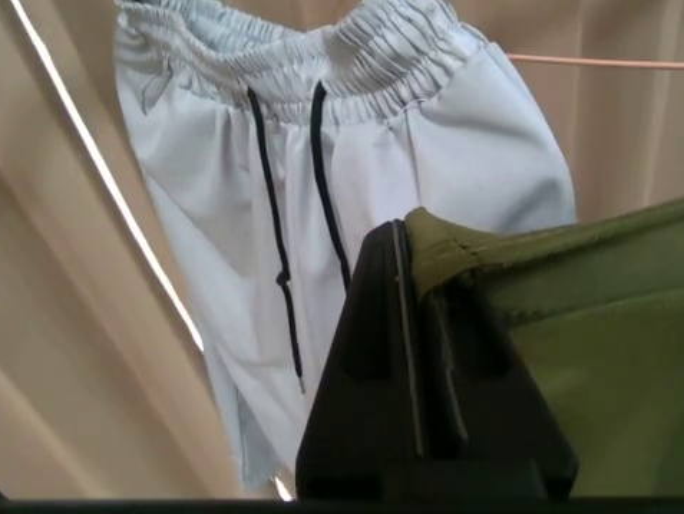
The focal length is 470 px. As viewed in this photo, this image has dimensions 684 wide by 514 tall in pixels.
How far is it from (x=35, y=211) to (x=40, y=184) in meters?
0.041

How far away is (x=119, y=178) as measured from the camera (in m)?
0.512

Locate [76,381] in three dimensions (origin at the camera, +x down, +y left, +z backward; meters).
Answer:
(0.173, 0.367, -0.660)

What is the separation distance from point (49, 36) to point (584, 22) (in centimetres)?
60.0

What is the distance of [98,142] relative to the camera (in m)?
0.484

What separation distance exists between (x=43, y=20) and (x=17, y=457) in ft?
1.828

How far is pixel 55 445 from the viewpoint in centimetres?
66.9

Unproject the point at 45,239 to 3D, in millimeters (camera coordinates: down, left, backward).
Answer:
(-20, 338, -545)

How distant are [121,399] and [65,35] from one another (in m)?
0.501

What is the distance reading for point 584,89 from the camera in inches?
24.22

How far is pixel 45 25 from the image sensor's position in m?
0.422

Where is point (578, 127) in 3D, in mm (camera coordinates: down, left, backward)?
(-185, -337, -639)

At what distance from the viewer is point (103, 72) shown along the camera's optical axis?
1.478 feet

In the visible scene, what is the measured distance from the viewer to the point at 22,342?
1.960ft

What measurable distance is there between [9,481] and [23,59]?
1.839ft

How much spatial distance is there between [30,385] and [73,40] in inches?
17.35

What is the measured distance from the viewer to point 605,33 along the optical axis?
585mm

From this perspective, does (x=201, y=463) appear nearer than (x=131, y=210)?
No

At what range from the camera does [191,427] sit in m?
0.769
